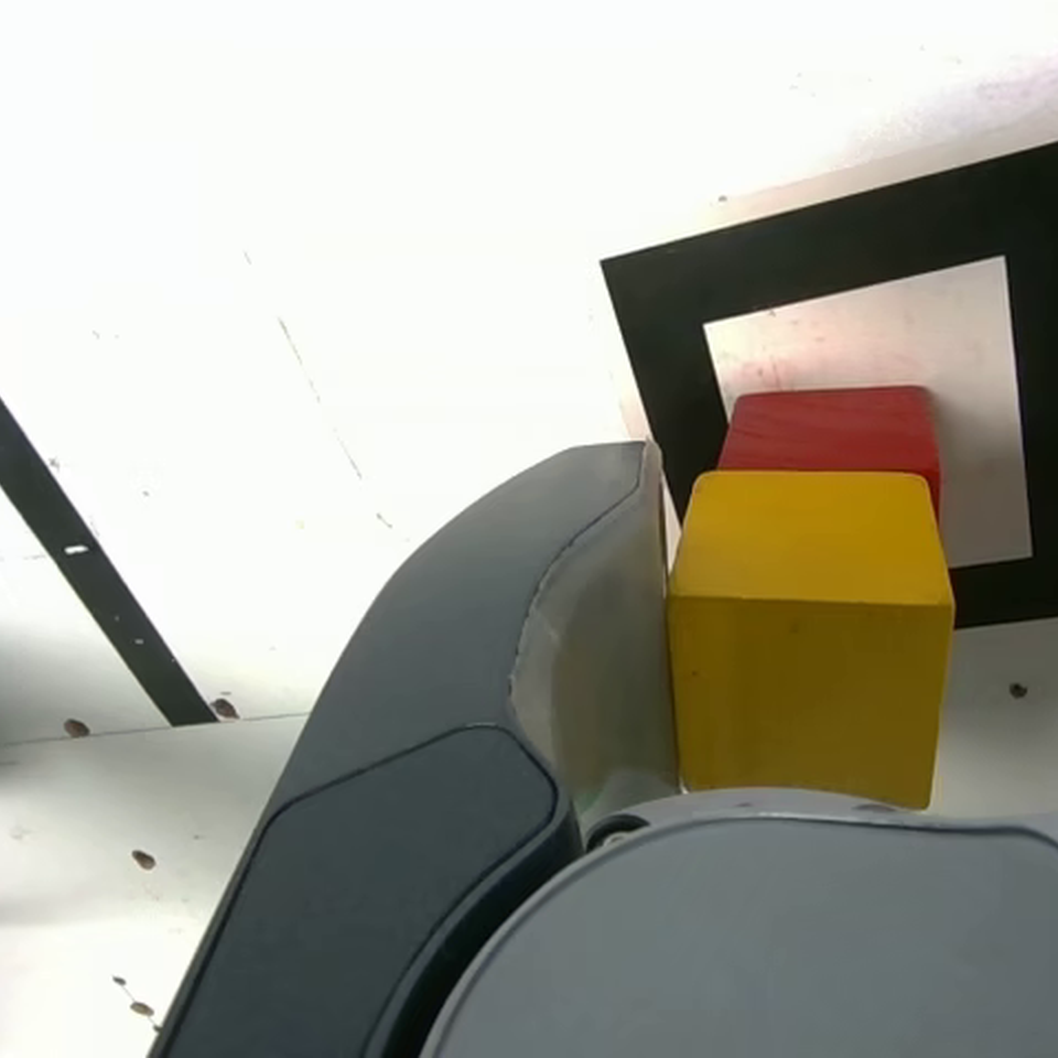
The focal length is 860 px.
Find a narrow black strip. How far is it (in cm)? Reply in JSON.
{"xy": [62, 538], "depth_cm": 25.0}
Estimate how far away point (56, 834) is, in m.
0.330
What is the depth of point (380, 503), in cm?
22.4
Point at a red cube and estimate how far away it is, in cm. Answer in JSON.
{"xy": [834, 426], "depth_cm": 17.0}
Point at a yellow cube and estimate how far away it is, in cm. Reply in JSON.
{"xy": [805, 627], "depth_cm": 12.1}
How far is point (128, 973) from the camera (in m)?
0.377
